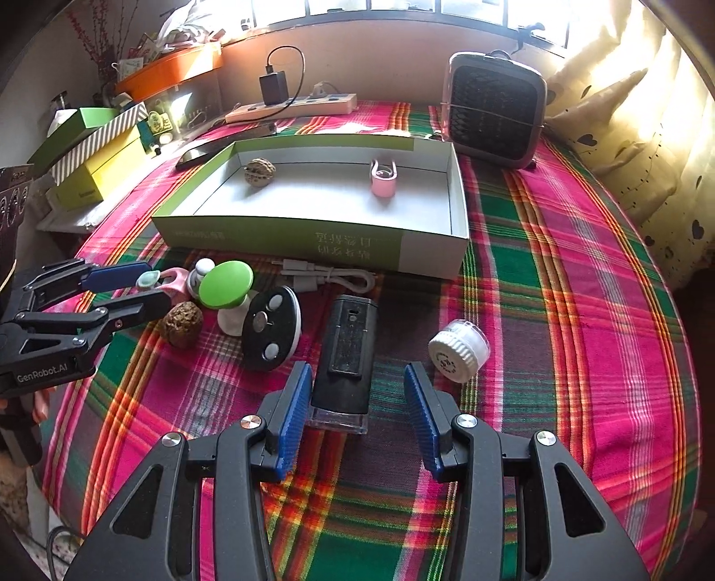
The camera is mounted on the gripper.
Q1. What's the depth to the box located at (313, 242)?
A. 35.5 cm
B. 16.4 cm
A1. B

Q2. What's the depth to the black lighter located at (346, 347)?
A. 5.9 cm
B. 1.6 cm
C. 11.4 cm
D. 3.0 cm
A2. C

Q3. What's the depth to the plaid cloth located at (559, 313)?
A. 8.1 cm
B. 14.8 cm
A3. B

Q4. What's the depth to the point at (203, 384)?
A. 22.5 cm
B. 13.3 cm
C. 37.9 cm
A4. B

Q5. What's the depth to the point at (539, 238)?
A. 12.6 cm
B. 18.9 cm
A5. B

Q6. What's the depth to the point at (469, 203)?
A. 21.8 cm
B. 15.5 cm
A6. A

